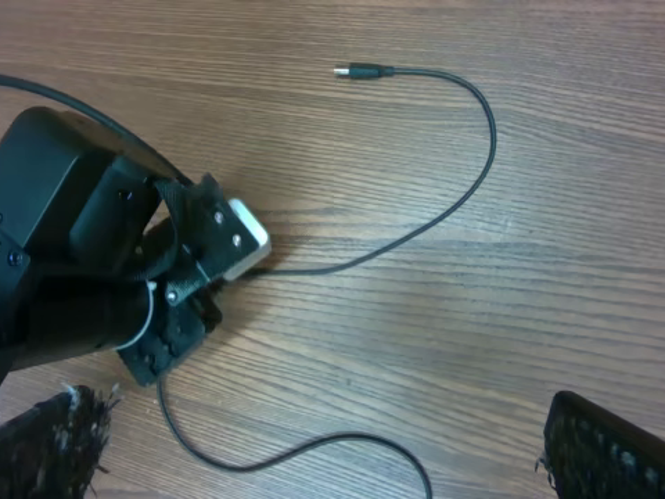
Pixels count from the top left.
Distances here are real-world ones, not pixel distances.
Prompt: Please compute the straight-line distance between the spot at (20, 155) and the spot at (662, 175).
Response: approx. 40.5cm

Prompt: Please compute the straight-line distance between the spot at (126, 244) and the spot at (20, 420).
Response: approx. 16.0cm

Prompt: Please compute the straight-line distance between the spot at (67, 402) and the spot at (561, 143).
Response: approx. 36.8cm

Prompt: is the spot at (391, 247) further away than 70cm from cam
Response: no

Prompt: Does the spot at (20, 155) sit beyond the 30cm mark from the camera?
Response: no

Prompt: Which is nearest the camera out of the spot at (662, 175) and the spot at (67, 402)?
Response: the spot at (67, 402)

